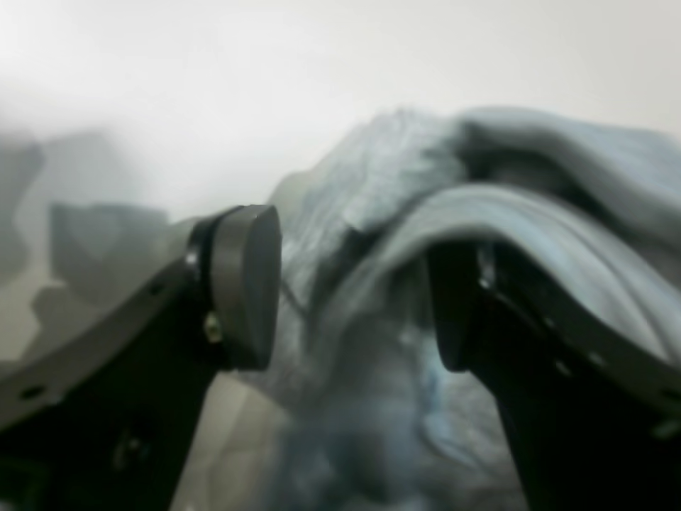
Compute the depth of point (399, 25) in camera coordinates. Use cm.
16.6 centimeters
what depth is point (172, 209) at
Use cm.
16.2 centimeters
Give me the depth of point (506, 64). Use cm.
17.0 centimeters
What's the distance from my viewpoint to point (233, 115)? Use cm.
16.2 centimeters
